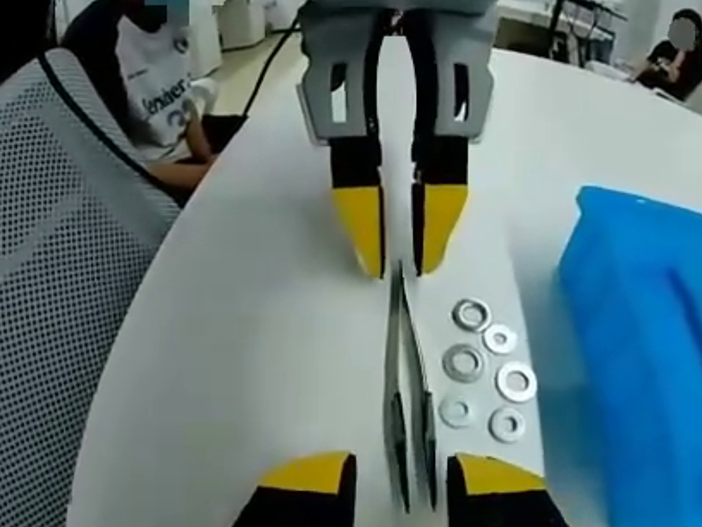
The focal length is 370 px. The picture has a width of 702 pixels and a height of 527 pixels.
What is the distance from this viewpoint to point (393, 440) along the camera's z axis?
13.0 cm

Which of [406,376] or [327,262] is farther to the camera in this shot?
[327,262]

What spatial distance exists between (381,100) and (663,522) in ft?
1.293

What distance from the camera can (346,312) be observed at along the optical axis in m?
0.174

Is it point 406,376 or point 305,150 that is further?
point 305,150

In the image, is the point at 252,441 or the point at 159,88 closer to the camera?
the point at 252,441

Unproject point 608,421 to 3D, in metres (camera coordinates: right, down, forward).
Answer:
(0.106, 0.065, 0.114)

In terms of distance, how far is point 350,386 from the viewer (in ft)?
0.484

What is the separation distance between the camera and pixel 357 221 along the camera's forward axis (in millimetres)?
162

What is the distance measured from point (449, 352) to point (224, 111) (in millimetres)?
2527

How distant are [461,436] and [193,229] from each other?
0.644 ft

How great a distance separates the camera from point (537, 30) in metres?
1.612

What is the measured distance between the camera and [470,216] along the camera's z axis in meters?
0.221

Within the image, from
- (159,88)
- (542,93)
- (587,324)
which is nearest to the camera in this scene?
(587,324)

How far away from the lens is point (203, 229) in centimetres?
22.1

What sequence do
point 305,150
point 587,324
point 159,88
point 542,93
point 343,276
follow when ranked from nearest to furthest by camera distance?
point 587,324
point 343,276
point 305,150
point 542,93
point 159,88

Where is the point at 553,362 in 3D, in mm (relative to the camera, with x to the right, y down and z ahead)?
(94, 46, 148)

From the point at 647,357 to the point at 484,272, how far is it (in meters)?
0.103

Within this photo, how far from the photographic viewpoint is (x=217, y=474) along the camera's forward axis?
0.122 m

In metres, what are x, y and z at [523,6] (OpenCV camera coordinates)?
(0.999, -1.673, 1.692)

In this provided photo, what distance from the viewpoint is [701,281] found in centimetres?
15.2

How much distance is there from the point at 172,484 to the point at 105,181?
181 millimetres

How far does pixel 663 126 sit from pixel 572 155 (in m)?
0.321
